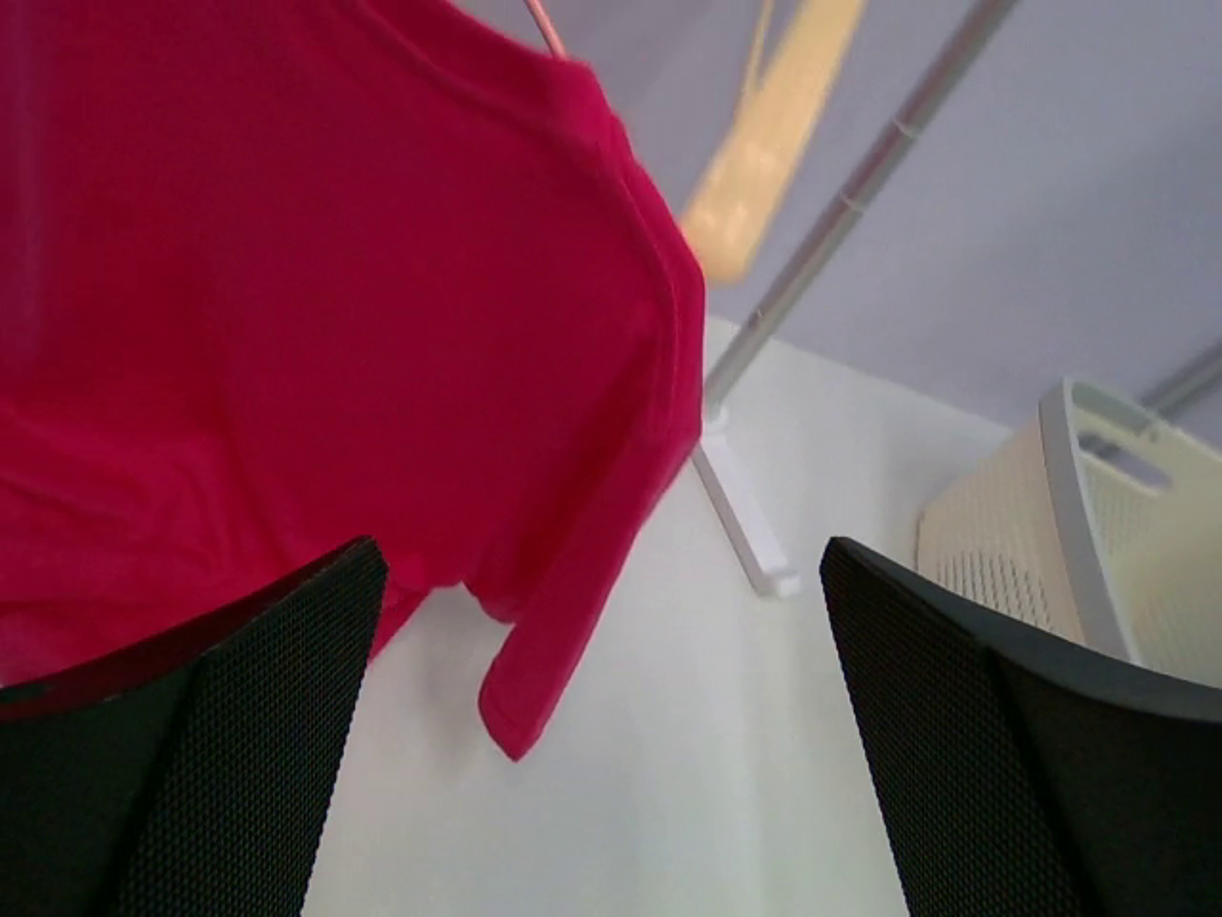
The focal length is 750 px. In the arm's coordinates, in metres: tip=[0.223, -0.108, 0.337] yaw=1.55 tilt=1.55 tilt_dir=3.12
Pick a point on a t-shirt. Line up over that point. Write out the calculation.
T-shirt: at (287, 287)
Spot straight below the gripper: (357, 870)
Offset right in the picture ≈ -0.102 m
Offset up in the picture ≈ 0.187 m
Picture right, in the arm's axes = (cos(yaw), sin(yaw)) = (cos(1.55), sin(1.55)) = (0.021, 1.000)
Picture up, in the arm's axes = (-sin(yaw), cos(yaw)) = (-1.000, 0.021)
Move = offset right · picture right + offset up · picture up = -0.102 · (0.021, 1.000) + 0.187 · (-1.000, 0.021) = (-0.189, -0.098) m
Goal = tip + move = (0.223, -0.108) + (-0.189, -0.098) = (0.034, -0.206) m
Distance to move = √((-0.189)² + (-0.098)²) = 0.213 m
Already lined up (within 0.02 m)? 0.213 ≥ 0.02, so no
